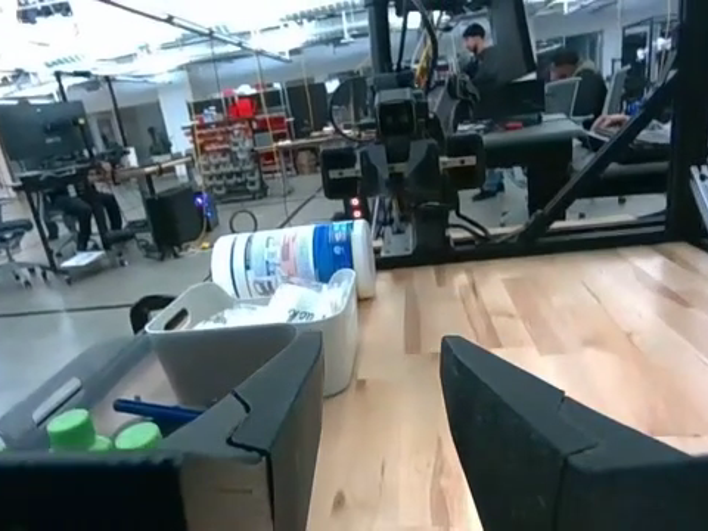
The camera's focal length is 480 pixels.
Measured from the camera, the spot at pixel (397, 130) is 504 mm away.
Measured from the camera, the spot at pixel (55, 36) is 3715 mm away.
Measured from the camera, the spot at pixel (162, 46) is 3920 mm away.
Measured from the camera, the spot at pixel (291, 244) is 507 mm away.
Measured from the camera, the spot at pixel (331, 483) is 292 mm away.
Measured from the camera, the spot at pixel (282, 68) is 4004 mm away.
